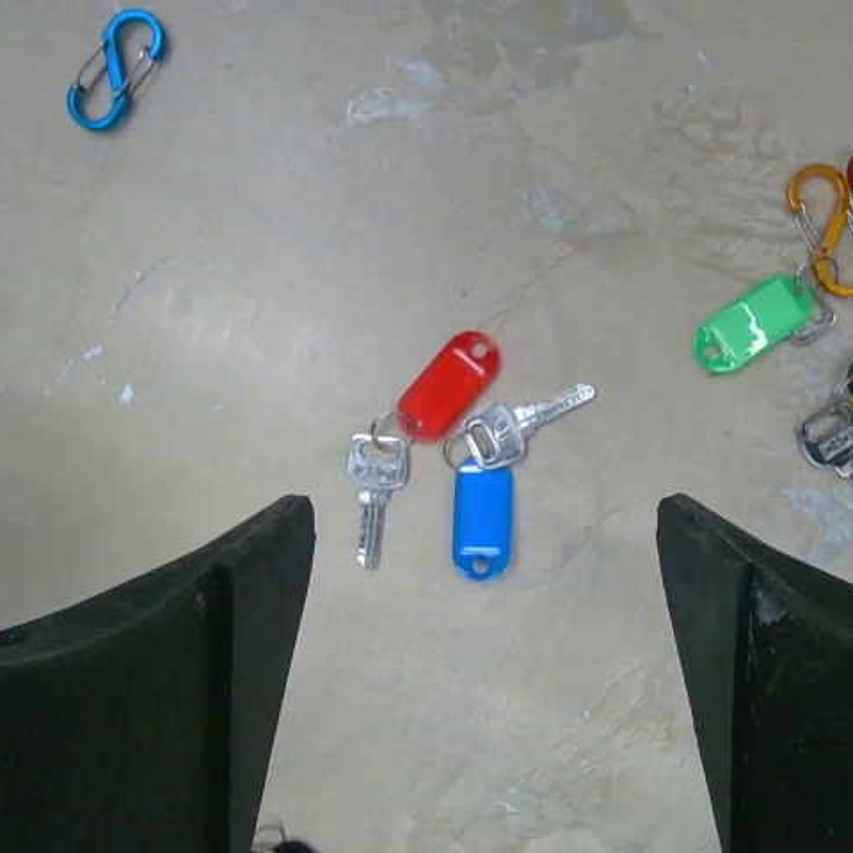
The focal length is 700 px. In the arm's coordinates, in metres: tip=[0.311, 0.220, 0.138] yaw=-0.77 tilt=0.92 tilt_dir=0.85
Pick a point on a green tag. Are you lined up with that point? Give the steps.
Green tag: pixel (775, 306)
Spot straight below the gripper: (508, 486)
Error right in the picture ~ 0.101 m
Error up in the picture ~ 0.068 m
Picture right, in the arm's axes = (cos(yaw), sin(yaw)) = (cos(-0.77), sin(-0.77)) = (0.718, -0.696)
Picture up, in the arm's axes = (-sin(yaw), cos(yaw)) = (0.696, 0.718)
Move = error right * picture right + error up * picture up = 0.101 * (0.718, -0.696) + 0.068 * (0.696, 0.718) = (0.120, -0.021) m
Goal = tip + move = (0.311, 0.220) + (0.120, -0.021) = (0.431, 0.199) m
Distance to move = sqrt(0.120**2 + (-0.021)**2) = 0.122 m
Lined up (within 0.02 m)? 0.122 >= 0.02, so no
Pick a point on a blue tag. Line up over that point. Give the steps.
Blue tag: pixel (484, 493)
Spot straight below the gripper: (508, 486)
Error right in the picture ~ -0.009 m
Error up in the picture ~ -0.003 m
Picture right, in the arm's axes = (cos(yaw), sin(yaw)) = (cos(-0.77), sin(-0.77)) = (0.718, -0.696)
Picture up, in the arm's axes = (-sin(yaw), cos(yaw)) = (0.696, 0.718)
Move = error right * picture right + error up * picture up = -0.009 * (0.718, -0.696) + (-0.003) * (0.696, 0.718) = (-0.009, 0.004) m
Goal = tip + move = (0.311, 0.220) + (-0.009, 0.004) = (0.302, 0.224) m
Distance to move = sqrt((-0.009)**2 + 0.004**2) = 0.010 m
Lined up already (within 0.02 m)? 0.010 < 0.02, so yes
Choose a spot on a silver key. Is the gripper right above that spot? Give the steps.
Silver key: pixel (377, 466)
Spot straight below the gripper: (508, 486)
Error right in the picture ~ -0.052 m
Error up in the picture ~ 0.007 m
Picture right, in the arm's axes = (cos(yaw), sin(yaw)) = (cos(-0.77), sin(-0.77)) = (0.718, -0.696)
Picture up, in the arm's axes = (-sin(yaw), cos(yaw)) = (0.696, 0.718)
Move = error right * picture right + error up * picture up = -0.052 * (0.718, -0.696) + 0.007 * (0.696, 0.718) = (-0.032, 0.041) m
Goal = tip + move = (0.311, 0.220) + (-0.032, 0.041) = (0.279, 0.261) m
Distance to move = sqrt((-0.032)**2 + 0.041**2) = 0.052 m
Lined up (within 0.02 m)? 0.052 >= 0.02, so no
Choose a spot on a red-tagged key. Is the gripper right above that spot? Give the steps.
Red-tagged key: pixel (468, 363)
Spot straight below the gripper: (508, 486)
Error right in the picture ~ -0.015 m
Error up in the picture ~ 0.047 m
Picture right, in the arm's axes = (cos(yaw), sin(yaw)) = (cos(-0.77), sin(-0.77)) = (0.718, -0.696)
Picture up, in the arm's axes = (-sin(yaw), cos(yaw)) = (0.696, 0.718)
Move = error right * picture right + error up * picture up = -0.015 * (0.718, -0.696) + 0.047 * (0.696, 0.718) = (0.022, 0.044) m
Goal = tip + move = (0.311, 0.220) + (0.022, 0.044) = (0.333, 0.264) m
Distance to move = sqrt(0.022**2 + 0.044**2) = 0.049 m
Lined up (within 0.02 m)? 0.049 >= 0.02, so no
